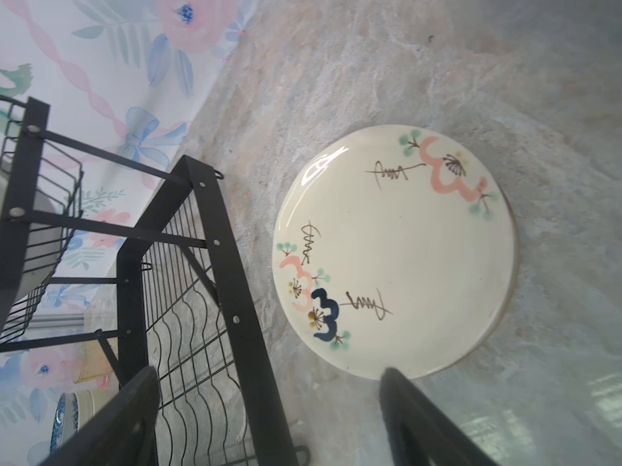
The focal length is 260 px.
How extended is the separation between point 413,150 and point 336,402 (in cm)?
22.5

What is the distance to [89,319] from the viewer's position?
2.364 feet

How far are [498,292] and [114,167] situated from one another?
676 millimetres

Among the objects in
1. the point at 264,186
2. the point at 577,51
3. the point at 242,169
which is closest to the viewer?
the point at 577,51

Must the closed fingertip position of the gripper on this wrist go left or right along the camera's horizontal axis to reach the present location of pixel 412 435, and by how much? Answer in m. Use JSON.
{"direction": "right", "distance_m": 0.045}

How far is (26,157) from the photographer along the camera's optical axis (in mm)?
190

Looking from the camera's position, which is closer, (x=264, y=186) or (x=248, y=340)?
(x=248, y=340)

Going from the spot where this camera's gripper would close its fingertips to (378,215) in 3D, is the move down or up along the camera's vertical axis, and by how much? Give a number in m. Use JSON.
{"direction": "up", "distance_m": 0.065}

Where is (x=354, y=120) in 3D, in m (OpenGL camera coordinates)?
(0.044, 0.115, -0.296)

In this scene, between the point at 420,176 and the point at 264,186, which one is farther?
the point at 264,186

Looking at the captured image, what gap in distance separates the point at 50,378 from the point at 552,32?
3.886ft

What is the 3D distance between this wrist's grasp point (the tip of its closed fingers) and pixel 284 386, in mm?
228

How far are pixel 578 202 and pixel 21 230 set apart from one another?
0.38 meters

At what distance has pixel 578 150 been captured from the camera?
0.20m

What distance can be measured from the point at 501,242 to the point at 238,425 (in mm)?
332

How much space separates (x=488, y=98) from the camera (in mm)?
230

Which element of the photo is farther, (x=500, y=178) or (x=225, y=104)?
(x=225, y=104)

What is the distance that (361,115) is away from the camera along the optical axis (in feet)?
0.96

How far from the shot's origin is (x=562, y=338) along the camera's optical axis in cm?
18.8

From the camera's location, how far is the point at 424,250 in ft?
0.72

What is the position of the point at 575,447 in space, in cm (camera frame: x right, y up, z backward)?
(15.0, -11.5, -17.8)

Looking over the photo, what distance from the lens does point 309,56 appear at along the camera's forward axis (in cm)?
35.2

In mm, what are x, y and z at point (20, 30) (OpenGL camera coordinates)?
(-428, 283, -321)

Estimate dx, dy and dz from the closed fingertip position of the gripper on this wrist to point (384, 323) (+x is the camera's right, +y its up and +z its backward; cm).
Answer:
(7.4, -1.9, -13.3)

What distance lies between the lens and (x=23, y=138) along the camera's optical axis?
0.648 ft

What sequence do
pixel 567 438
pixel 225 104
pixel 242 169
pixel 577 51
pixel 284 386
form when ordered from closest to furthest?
pixel 567 438 → pixel 577 51 → pixel 284 386 → pixel 242 169 → pixel 225 104

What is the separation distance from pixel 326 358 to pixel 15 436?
91.7cm
